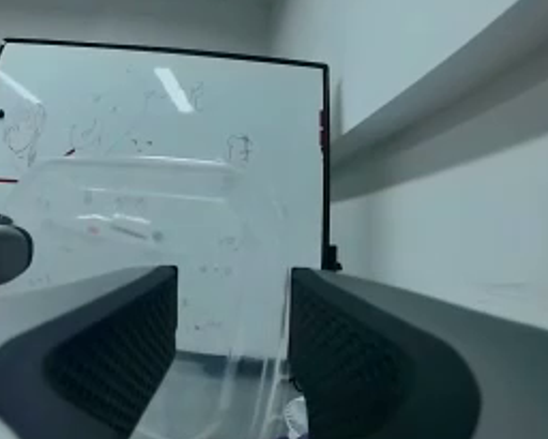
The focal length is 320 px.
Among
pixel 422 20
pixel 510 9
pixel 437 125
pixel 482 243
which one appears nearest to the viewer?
pixel 510 9

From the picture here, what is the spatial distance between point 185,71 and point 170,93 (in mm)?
85

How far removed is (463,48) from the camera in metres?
0.470

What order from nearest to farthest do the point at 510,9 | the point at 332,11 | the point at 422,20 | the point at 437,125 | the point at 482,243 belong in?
the point at 510,9 → the point at 422,20 → the point at 482,243 → the point at 437,125 → the point at 332,11

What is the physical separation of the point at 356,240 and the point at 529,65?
31.75 inches

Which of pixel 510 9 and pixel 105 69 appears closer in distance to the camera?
pixel 510 9

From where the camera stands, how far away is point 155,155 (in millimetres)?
851

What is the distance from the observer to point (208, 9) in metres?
2.199

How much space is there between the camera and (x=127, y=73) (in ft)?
2.787

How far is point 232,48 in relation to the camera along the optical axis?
223.5cm

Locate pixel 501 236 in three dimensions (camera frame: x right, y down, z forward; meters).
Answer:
(0.435, 0.057, 0.586)

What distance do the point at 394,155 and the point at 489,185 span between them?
14.64 inches

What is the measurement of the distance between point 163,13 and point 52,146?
6.407 feet

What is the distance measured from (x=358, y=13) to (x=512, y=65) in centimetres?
51.5

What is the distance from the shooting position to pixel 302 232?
895mm

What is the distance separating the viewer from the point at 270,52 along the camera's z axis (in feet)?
7.094

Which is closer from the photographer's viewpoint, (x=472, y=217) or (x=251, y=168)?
(x=472, y=217)

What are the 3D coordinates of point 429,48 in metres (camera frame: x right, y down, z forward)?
(0.319, -0.315, 0.549)

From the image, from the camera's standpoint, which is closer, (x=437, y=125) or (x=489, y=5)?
(x=489, y=5)

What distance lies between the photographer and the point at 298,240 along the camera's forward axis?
89.2 centimetres

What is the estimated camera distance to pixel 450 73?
560mm

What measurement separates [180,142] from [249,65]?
0.325 metres

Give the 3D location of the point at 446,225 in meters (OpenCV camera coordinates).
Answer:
(0.401, 0.032, 0.745)
